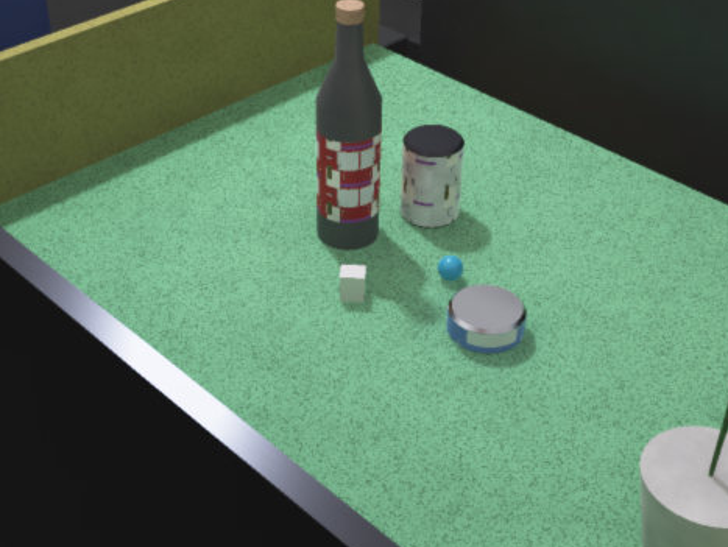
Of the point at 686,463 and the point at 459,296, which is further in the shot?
the point at 459,296

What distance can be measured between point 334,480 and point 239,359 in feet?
0.66

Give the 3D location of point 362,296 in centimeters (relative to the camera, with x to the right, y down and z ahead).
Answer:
(-0.2, 2.6, 134.1)

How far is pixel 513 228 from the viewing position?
4.818 feet

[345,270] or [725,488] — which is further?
[345,270]

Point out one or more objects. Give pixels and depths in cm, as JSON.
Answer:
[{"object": "block", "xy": [353, 282], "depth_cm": 133.0}, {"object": "bottle", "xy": [348, 141], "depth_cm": 133.4}, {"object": "can", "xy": [431, 175], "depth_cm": 141.3}]

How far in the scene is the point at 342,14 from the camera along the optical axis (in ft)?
4.16

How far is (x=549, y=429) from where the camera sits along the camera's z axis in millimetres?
1190

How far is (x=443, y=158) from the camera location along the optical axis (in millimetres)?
1401

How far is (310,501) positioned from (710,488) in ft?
1.52

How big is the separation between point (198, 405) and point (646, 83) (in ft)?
3.78

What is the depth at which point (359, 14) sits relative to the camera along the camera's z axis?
127.0 centimetres

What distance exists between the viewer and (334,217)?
1401 millimetres

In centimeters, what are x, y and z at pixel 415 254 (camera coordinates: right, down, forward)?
(6.2, -2.2, 142.1)

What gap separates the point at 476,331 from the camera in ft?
4.13

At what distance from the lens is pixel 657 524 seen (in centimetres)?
100.2

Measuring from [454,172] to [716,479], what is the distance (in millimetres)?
545

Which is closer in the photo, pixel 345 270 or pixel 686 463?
pixel 686 463
